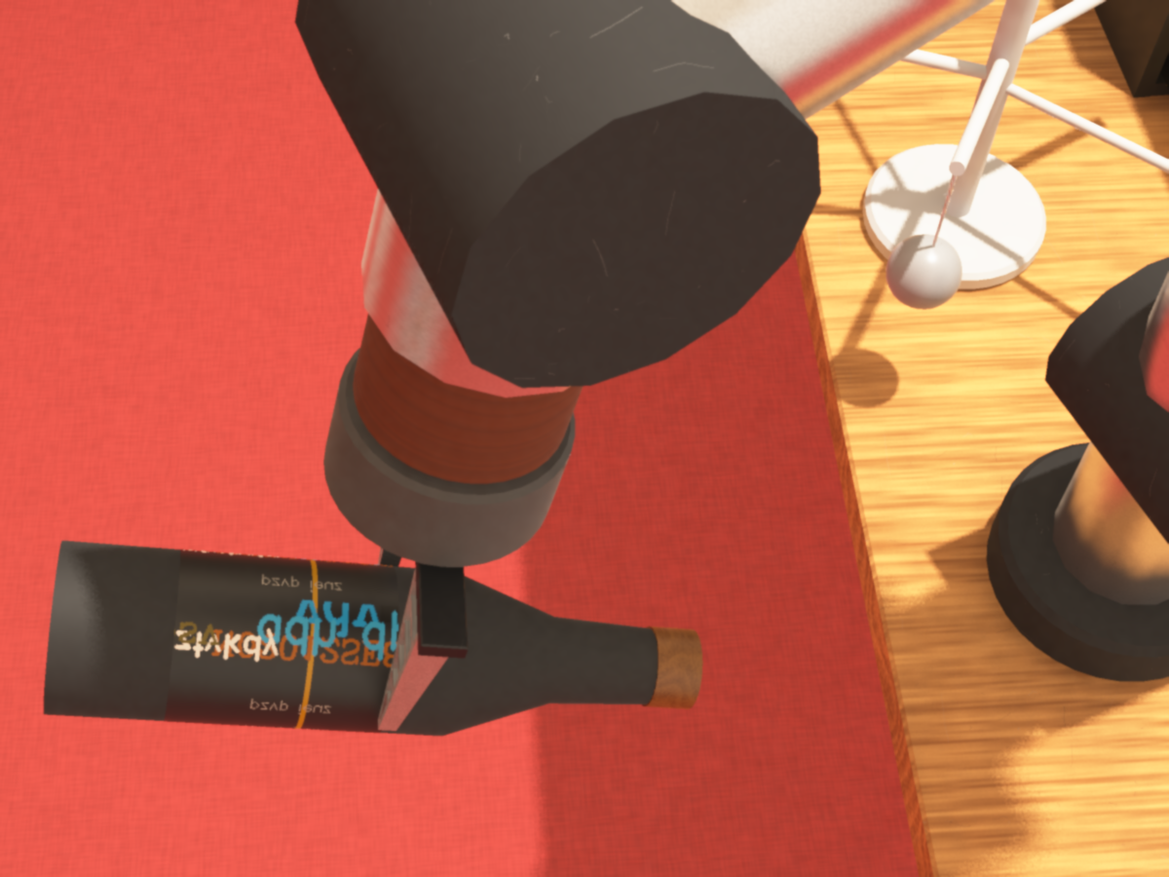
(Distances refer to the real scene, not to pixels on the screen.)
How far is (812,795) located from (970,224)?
747 millimetres

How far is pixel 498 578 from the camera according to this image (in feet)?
5.70

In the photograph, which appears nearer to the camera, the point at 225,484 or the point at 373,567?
the point at 373,567

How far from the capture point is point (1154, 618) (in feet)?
2.83

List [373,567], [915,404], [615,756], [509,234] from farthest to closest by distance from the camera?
[615,756], [915,404], [373,567], [509,234]

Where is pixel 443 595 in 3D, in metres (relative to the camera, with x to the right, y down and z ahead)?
(-0.042, 0.047, 0.522)

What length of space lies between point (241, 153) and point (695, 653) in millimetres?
1539

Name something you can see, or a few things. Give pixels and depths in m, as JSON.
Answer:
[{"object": "bottle", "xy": [321, 646], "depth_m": 0.589}]

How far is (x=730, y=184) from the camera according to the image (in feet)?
1.34

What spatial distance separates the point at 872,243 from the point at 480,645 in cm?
51.9

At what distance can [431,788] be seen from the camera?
1609 mm

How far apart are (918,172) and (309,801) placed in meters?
0.87

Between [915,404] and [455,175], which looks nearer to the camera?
[455,175]

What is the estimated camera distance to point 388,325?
46.6 cm

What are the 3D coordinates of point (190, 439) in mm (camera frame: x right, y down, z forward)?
(-414, 2, 1818)

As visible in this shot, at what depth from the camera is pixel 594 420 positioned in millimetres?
1853

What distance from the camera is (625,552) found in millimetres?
1761

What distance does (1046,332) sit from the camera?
100.7 cm
